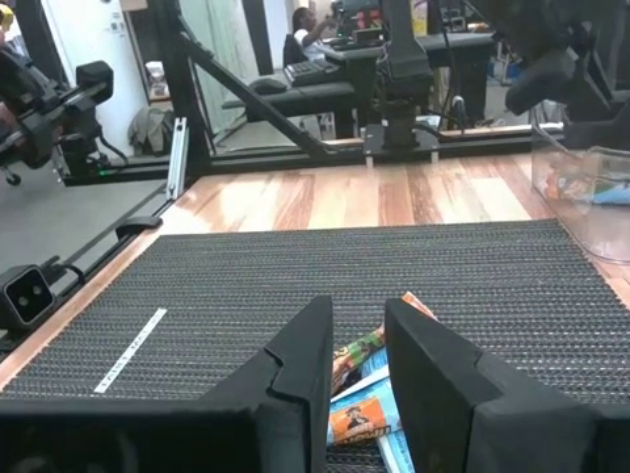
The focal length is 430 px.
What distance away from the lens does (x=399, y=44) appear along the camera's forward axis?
648mm

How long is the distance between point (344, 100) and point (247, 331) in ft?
3.360

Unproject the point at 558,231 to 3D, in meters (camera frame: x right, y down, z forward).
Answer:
(0.265, -0.005, 0.460)

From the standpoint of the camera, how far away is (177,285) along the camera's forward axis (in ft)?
1.493

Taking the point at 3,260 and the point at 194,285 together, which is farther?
the point at 3,260

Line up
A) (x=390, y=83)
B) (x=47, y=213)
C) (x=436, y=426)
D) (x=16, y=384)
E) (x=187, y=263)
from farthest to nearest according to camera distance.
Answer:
1. (x=47, y=213)
2. (x=390, y=83)
3. (x=187, y=263)
4. (x=16, y=384)
5. (x=436, y=426)

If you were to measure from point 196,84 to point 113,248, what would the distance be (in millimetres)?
331

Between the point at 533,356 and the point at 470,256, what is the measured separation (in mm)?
147

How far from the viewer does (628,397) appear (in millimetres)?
265

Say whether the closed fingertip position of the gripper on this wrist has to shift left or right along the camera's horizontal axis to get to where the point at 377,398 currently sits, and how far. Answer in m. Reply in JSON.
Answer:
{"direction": "right", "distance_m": 0.025}

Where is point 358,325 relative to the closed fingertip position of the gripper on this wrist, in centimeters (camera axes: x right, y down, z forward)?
(2.5, 5.5, 25.1)

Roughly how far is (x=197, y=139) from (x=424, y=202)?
1.417 ft

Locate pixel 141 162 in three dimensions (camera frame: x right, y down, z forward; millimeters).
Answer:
(-356, -152, 878)

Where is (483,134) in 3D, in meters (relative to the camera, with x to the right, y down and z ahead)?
(0.304, -0.183, 0.766)

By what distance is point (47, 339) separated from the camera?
0.393m

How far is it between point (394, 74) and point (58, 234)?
287.2 cm

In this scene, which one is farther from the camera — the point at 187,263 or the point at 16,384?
the point at 187,263

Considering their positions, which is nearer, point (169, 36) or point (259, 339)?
point (259, 339)

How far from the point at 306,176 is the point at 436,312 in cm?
41.6

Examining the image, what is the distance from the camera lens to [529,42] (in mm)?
439

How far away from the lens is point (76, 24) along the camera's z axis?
3.679 metres

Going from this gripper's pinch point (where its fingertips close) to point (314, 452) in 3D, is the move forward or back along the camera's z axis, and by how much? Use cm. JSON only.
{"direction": "back", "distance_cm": 4.0}

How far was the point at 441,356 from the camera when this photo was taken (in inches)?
2.87

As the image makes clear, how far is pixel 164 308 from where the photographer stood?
1.372 feet

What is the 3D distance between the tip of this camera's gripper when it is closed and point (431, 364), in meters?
0.037

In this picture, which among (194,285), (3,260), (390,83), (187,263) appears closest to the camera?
(194,285)

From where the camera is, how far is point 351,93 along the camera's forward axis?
1.257 m
